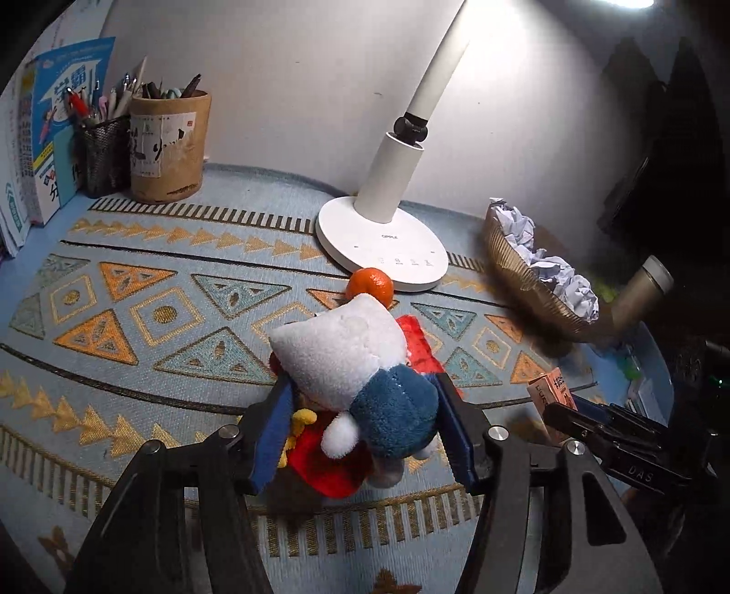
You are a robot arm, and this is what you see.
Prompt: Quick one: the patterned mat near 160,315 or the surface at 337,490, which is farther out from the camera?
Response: Of the surface at 337,490 and the patterned mat near 160,315, the one with the larger depth is the patterned mat near 160,315.

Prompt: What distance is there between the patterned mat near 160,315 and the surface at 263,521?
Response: The distance from the patterned mat near 160,315 to the surface at 263,521 is 15.4 centimetres.

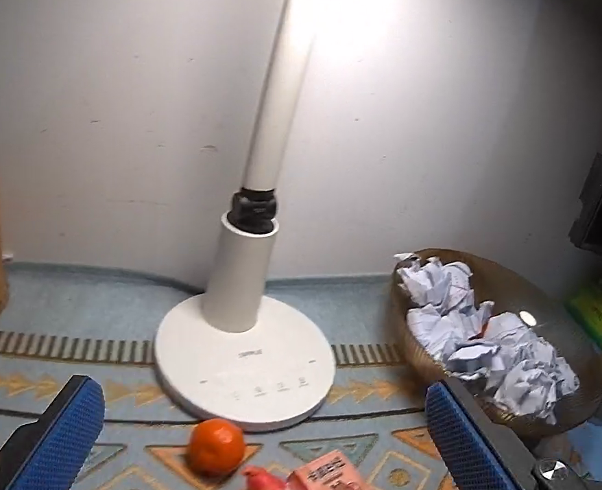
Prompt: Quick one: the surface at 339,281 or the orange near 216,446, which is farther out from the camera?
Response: Of the orange near 216,446 and the surface at 339,281, the one with the larger depth is the surface at 339,281.

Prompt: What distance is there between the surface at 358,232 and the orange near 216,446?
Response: The distance from the surface at 358,232 to the orange near 216,446 is 27.6 centimetres.

